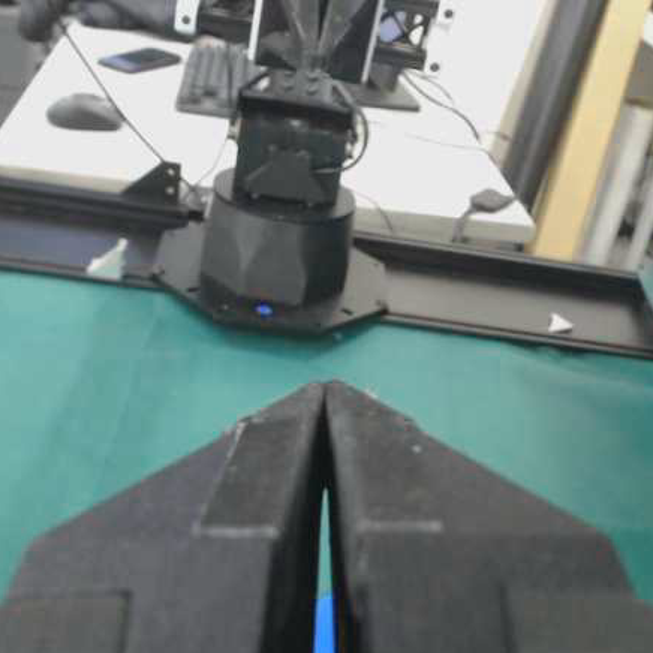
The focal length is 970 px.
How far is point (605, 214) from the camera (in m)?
2.46
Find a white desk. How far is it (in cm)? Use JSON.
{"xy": [153, 113], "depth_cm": 120.5}
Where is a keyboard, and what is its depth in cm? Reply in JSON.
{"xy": [205, 75], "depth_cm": 137.9}
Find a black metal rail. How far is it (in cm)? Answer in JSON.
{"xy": [572, 322], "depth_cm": 86.6}
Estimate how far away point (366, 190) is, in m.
1.10
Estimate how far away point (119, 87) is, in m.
1.27
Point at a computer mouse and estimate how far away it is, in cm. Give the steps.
Pixel: (86, 110)
Opposite edges: (47, 112), (117, 112)
Span in the image = 117 − 47 = 70 px
True span ≈ 7.9 cm
Distance from the camera = focal length × true span / span in the image = 970 × 7.9 / 70 = 109.5 cm
